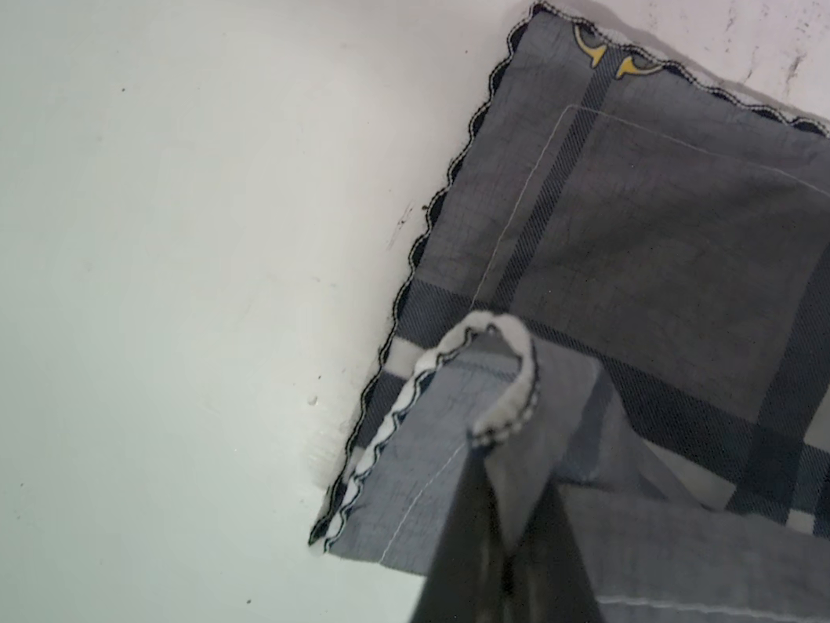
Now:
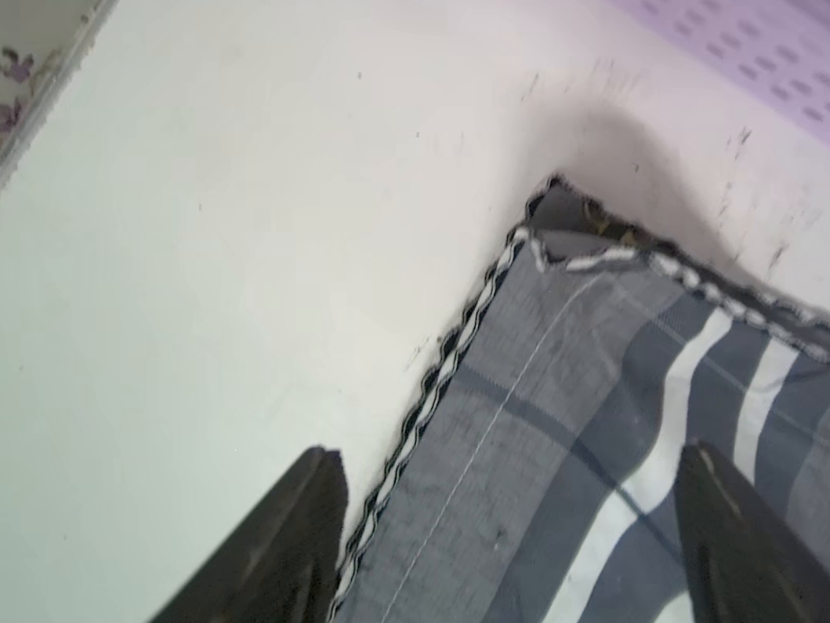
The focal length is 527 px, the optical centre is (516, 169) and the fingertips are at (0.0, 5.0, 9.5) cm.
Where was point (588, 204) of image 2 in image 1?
[578, 29]
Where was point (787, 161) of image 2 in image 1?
out of view
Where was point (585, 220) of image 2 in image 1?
[578, 48]
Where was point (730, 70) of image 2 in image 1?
out of view
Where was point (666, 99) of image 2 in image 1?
out of view
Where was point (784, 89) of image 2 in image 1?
out of view
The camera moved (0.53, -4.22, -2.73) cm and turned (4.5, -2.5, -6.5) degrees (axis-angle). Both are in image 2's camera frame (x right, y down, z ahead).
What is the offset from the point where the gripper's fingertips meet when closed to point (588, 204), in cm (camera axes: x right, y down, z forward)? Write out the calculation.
In image 1: (578, 29)
Lens distortion: small, but non-square pixels can throw off triangulation
Depth by eye ≈ 22.0 cm
Right of the camera = (x - centre x) * depth / focal length = (588 - 516) * 22.0 / 527 = 3.0 cm
Down from the camera = (y - centre y) * depth / focal length = (204 - 169) * 22.0 / 527 = 1.5 cm
From the fingertips = (right, down, depth) - fingertips = (3.0, 1.5, 22.0) - (0.0, 5.0, 9.5) = (3.0, -3.5, 12.5) cm
Between the fingers? no
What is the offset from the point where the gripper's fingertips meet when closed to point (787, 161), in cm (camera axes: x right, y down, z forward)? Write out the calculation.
In image 1: out of view, so can't triangulate
Depth by eye ≈ 22.3 cm
Right of the camera = (x - centre x) * depth / focal length = (787 - 516) * 22.3 / 527 = 11.5 cm
Down from the camera = (y - centre y) * depth / focal length = (161 - 169) * 22.3 / 527 = -0.3 cm
From the fingertips = (right, down, depth) - fingertips = (11.5, -0.3, 22.3) - (0.0, 5.0, 9.5) = (11.5, -5.3, 12.8) cm
Between the fingers? no
